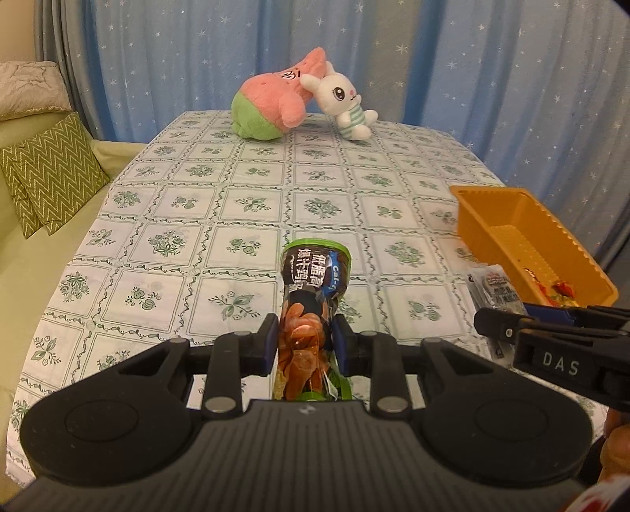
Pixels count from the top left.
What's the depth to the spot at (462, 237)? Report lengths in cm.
Looks like 38.6 cm.

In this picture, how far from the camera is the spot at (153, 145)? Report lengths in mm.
Its depth is about 524 mm.

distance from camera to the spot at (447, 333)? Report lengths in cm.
It's about 27.2 cm away.

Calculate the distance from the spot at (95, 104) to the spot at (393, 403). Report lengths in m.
I get 1.431 m.

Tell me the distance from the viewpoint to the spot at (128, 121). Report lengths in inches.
Looks like 39.5 in.

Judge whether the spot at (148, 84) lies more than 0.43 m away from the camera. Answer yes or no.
Yes

